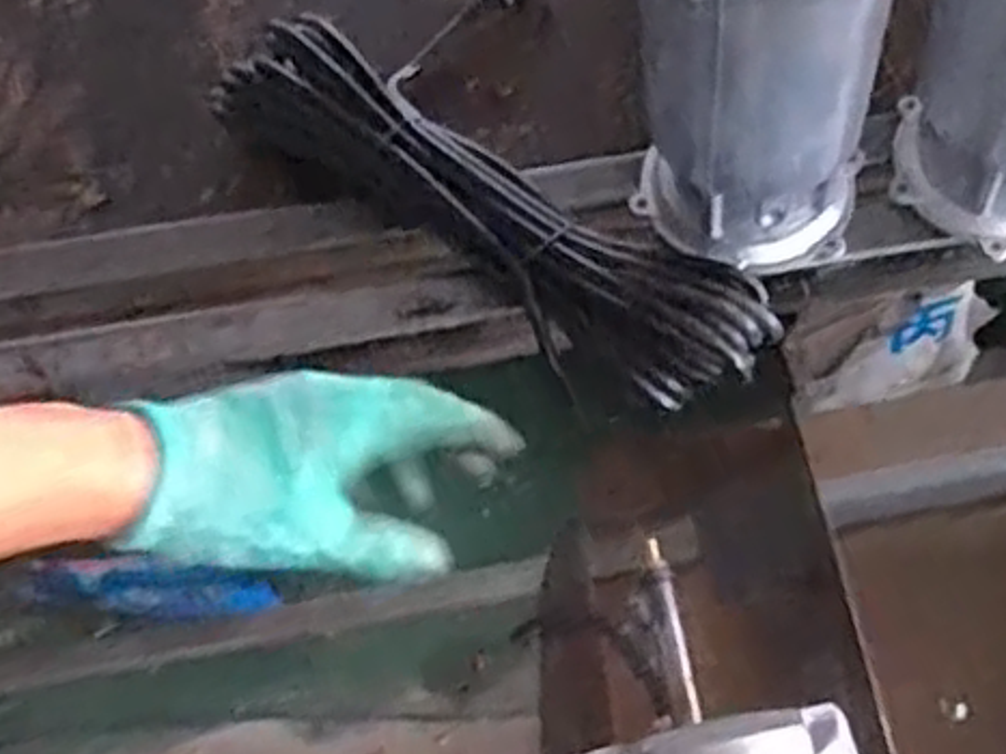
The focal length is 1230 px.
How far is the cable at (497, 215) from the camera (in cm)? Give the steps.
Edges: (231, 65), (749, 379)
Physical span ≈ 35.0 cm
Apparent span = √((749 − 231)² + (379 − 65)²) = 606 px
Distance = focal length × physical span / apparent span = 1230 × 35.0 / 606 = 71.0 cm
